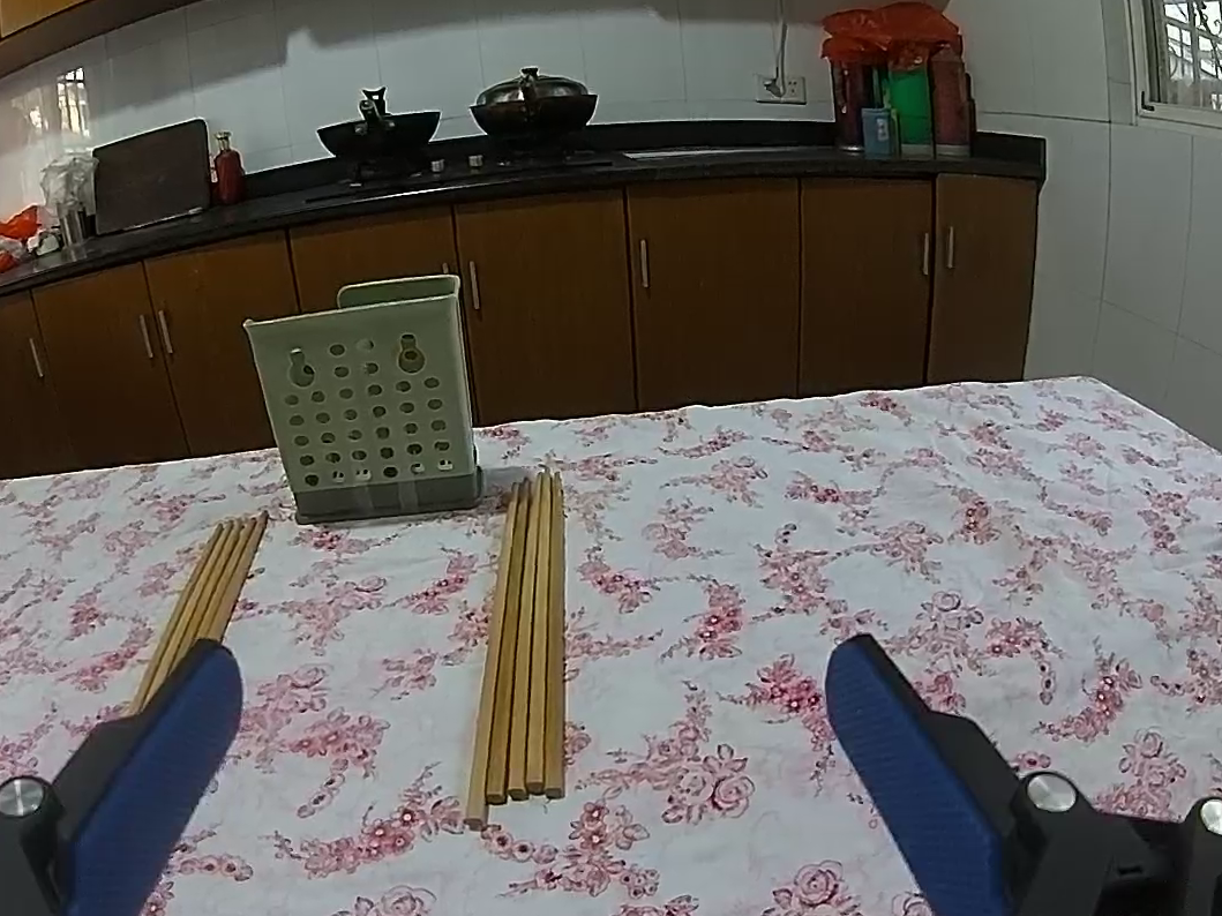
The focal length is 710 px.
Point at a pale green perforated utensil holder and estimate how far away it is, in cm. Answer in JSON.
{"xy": [373, 419], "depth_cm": 43.1}
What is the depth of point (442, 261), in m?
1.498
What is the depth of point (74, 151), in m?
1.805
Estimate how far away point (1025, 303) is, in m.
1.574
